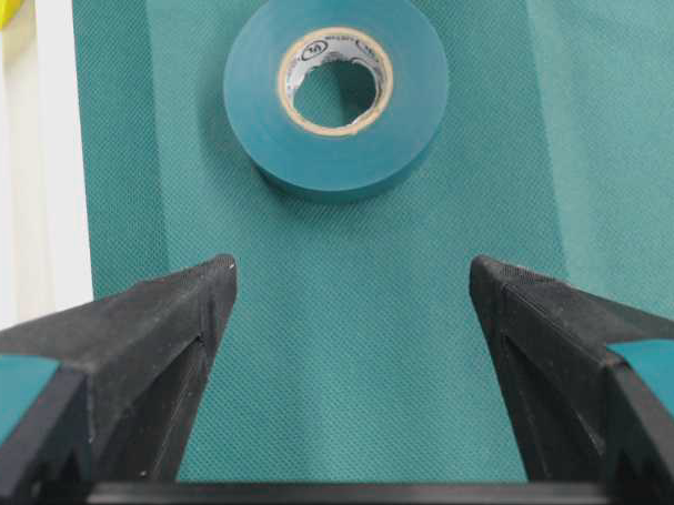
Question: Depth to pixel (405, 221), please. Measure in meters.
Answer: 0.234 metres

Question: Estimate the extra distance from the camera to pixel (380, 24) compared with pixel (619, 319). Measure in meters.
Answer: 0.114 metres

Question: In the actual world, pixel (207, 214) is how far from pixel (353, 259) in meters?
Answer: 0.052 metres

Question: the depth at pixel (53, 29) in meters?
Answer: 0.208 metres

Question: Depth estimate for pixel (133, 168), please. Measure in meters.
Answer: 0.242 metres

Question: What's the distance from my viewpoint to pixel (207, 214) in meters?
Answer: 0.238 metres

